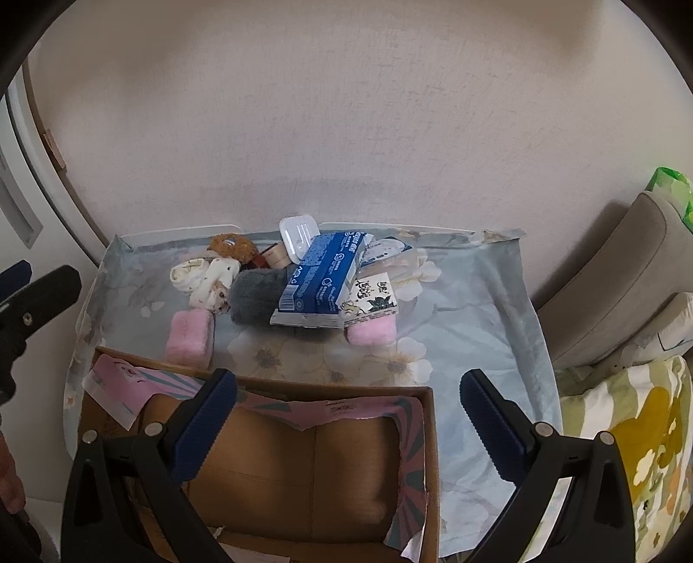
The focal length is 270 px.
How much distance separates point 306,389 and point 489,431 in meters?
0.135

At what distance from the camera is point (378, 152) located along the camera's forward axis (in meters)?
0.262

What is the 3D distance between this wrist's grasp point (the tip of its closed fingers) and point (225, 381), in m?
0.060

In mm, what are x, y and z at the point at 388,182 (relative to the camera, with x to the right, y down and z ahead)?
(52, -123, 293)

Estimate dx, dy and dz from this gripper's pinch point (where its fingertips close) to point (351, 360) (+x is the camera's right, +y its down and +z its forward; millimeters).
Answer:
(7, 44, 156)

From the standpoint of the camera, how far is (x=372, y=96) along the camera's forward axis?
0.210 m

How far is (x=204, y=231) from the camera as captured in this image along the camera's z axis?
356 millimetres

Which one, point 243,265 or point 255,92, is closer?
point 255,92

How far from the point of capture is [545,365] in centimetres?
26.1

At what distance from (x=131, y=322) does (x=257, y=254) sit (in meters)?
0.213

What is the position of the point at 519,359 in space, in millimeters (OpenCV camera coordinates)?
(218, 90, 273)

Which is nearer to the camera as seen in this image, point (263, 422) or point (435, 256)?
point (263, 422)

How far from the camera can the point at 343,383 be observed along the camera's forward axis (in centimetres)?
27.2

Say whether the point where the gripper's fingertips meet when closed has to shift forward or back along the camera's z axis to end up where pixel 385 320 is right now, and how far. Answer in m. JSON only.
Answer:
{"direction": "forward", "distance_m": 0.146}

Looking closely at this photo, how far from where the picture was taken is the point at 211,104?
8.48 inches

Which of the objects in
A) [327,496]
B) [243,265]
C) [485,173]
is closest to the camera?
[327,496]

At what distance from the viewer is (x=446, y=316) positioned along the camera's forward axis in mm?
303

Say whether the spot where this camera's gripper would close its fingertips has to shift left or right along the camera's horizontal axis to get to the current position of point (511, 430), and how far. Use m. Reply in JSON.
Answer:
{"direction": "right", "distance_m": 0.051}

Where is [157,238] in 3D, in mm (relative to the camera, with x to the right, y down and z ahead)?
(-307, -81, 356)

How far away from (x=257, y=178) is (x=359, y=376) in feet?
0.854

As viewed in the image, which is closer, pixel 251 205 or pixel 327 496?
pixel 327 496

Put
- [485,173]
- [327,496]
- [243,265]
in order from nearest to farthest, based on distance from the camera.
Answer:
1. [327,496]
2. [485,173]
3. [243,265]

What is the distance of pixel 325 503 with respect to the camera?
0.179 metres

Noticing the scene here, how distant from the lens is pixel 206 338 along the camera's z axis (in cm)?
27.3

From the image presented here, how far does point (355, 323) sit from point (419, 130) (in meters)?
0.213

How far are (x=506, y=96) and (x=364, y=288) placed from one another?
0.255m

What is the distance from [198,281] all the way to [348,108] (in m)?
0.268
